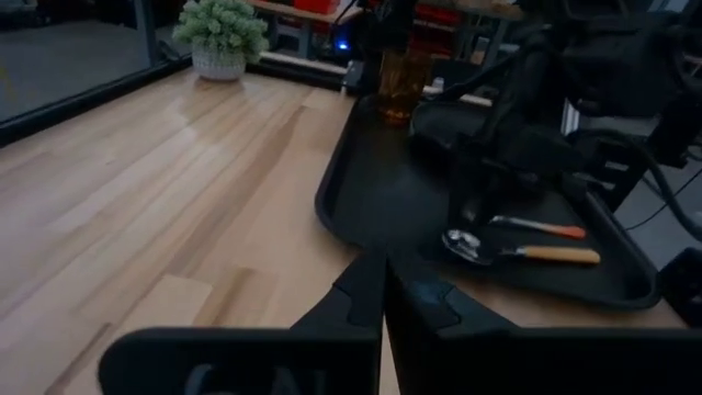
(1) Determine the distance from the amber cup at (402, 83) to the point at (415, 212). I need it in m.
Solution: 0.307 metres
(2) Determine the distance from the point at (264, 48) to the point at (350, 215). I need it in m.
Solution: 0.450 metres
(3) Determine the distance from the point at (563, 43) to the point at (374, 149). I need it in m.
Solution: 0.274 metres
(4) Determine the distance from the point at (74, 46) to the point at (276, 155). I need it in m.
Solution: 4.353 metres
(5) distance from camera to the amber cup at (402, 83), in m?
Solution: 0.622 metres
(6) camera to the point at (374, 149) distance pls
I need it in m.
Solution: 0.524 metres
